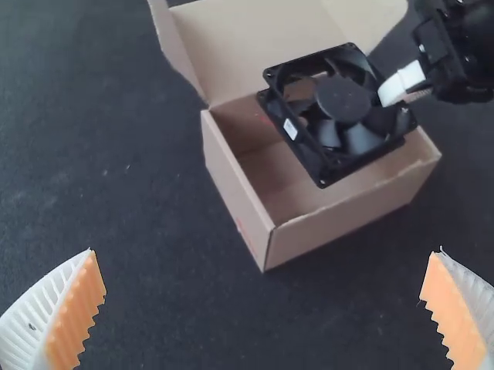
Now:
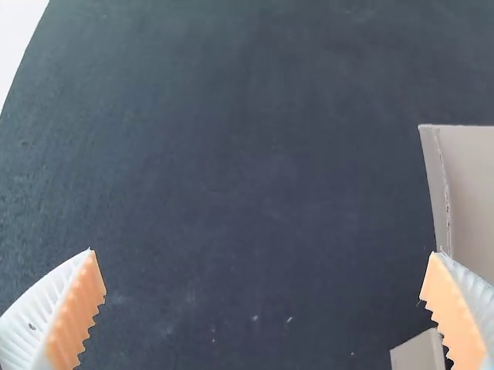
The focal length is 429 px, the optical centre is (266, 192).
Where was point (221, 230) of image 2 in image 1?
[77, 129]
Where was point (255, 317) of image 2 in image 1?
[106, 172]
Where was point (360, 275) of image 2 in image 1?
[175, 127]
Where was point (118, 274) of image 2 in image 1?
[16, 178]
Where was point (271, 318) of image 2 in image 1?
[117, 170]
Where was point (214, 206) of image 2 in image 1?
[70, 117]
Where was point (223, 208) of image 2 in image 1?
[76, 116]
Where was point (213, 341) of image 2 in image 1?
[82, 196]
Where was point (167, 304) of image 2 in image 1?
[49, 184]
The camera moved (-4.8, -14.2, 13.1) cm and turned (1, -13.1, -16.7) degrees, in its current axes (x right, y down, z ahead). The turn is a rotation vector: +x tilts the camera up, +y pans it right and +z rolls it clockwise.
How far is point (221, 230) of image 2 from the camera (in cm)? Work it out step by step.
Same point in image 1: (77, 129)
Lens distortion: too large to triangulate
Estimated depth ≈ 35.3 cm
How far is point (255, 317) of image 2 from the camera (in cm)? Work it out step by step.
Same point in image 1: (106, 172)
Lens distortion: too large to triangulate
Estimated depth ≈ 31.5 cm
